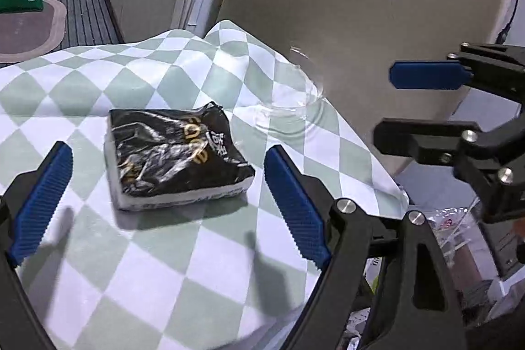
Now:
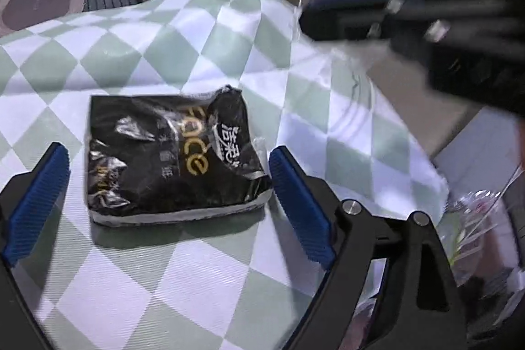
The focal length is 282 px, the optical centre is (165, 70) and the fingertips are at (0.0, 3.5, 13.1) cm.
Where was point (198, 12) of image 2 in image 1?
[197, 54]
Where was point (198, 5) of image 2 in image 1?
[196, 48]
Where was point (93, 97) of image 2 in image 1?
[111, 111]
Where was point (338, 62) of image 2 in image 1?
[312, 99]
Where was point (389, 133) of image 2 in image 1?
[354, 154]
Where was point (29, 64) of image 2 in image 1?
[57, 91]
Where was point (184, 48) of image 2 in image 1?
[188, 84]
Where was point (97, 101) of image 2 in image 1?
[116, 114]
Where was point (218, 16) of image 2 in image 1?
[214, 59]
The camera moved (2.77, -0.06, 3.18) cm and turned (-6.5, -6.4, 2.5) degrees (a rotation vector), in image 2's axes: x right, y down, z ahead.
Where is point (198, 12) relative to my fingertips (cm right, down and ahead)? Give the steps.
In image 1: (197, 54)
Lens distortion: small
Corrected for the turn = (197, 54) rotated by (6.5, 6.4, -2.5) degrees = (229, 19)
Disparity in x = 229 − 198 = 31 px
Pixels from centre = 229 − 165 = 64 px
Depth = (focal length × move right − pixels from centre × move ahead) / disparity = (282 × 2.77 − 64 × 3.18) / 31 = (781.14 − 203.52) / 31 = 577.62 / 31 = 18.6 cm
Right of the camera ≈ 2.2 cm
Down from the camera ≈ -4.0 cm
From the fingertips = (right, down, depth) − fingertips = (2.2, -4.0, 18.6) − (0.0, 3.5, 13.1) = (2.2, -7.5, 5.5) cm
Between the fingers? no
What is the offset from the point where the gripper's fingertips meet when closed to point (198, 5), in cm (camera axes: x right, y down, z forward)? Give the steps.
In image 1: (196, 48)
Lens distortion: small
Corrected for the turn = (196, 48) rotated by (6.5, 6.4, -2.5) degrees = (227, 13)
Disparity in x = 227 − 198 = 29 px
Pixels from centre = 227 − 165 = 62 px
Depth = (focal length × move right − pixels from centre × move ahead) / disparity = (282 × 2.77 − 62 × 3.18) / 29 = (781.14 − 197.16) / 29 = 583.98 / 29 = 20.1 cm
Right of the camera ≈ 2.4 cm
Down from the camera ≈ -4.8 cm
From the fingertips = (right, down, depth) − fingertips = (2.4, -4.8, 20.1) − (0.0, 3.5, 13.1) = (2.4, -8.3, 7.0) cm
Between the fingers? no
